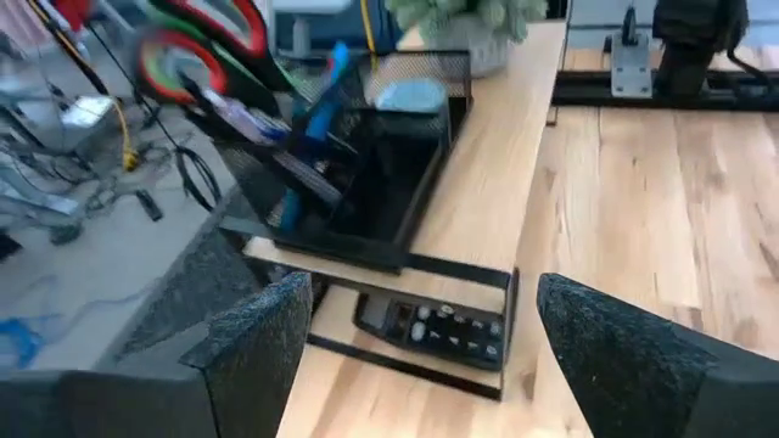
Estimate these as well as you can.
Plotting raw top-origin pixel (x, y) centers on a standard y-up chart, which point sits nearer the chart's bottom, the round blue-grey disc at x=408, y=94 or the black calculator at x=433, y=329?
the round blue-grey disc
Moving your eyes upward from the bottom of the picture, which do you hit first: the black calculator at x=433, y=329 or the round blue-grey disc at x=408, y=94?
the black calculator
